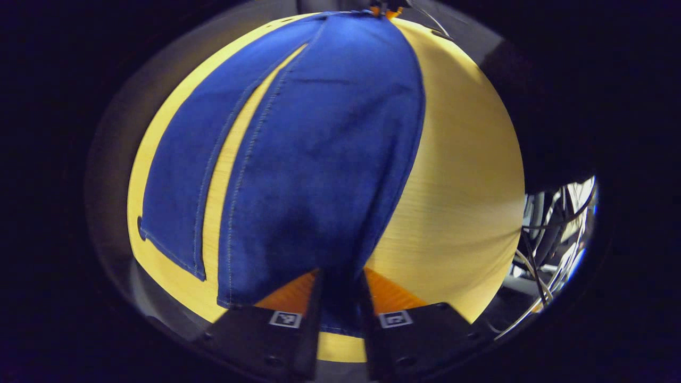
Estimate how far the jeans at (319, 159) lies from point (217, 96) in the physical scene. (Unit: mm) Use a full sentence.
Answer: The 3D distance between point (217, 96) and the jeans at (319, 159) comes to 186 mm.
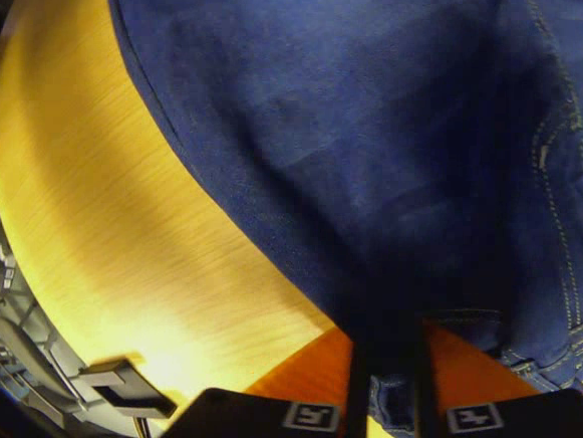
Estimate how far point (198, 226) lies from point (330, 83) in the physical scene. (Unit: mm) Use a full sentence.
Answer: The 3D distance between point (330, 83) and point (198, 226) comes to 87 mm.
